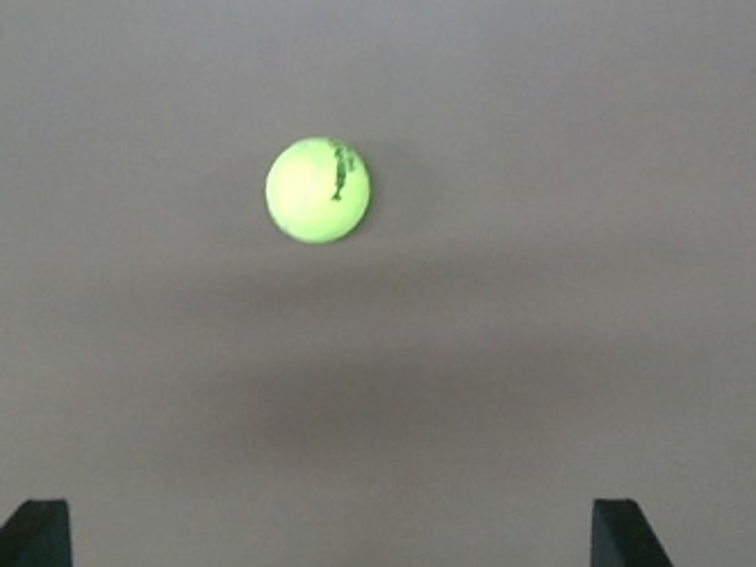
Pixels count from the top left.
A gripper closing on the ball seen at (x=317, y=192) needs an opening of about 2.6 inches.
